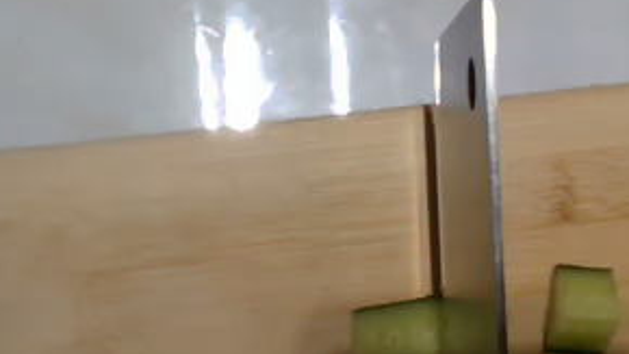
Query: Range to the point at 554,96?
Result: 275 millimetres.
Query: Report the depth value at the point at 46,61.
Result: 293 millimetres.
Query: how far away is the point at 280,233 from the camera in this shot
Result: 271 millimetres.
